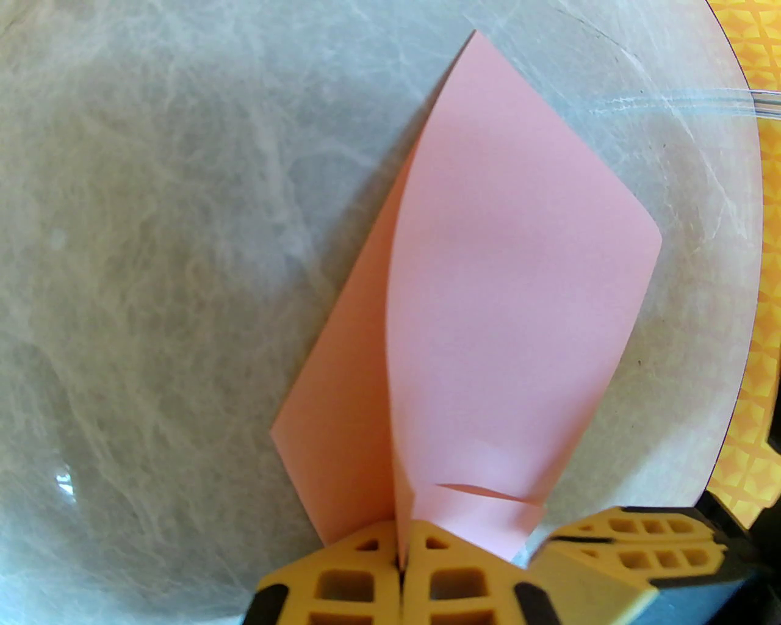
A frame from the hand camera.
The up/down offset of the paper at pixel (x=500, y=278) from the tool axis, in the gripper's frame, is 5.1 centimetres up.
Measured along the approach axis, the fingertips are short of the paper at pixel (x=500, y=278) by 2.4 centimetres.
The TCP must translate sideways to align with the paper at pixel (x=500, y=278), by 3.2 centimetres right.
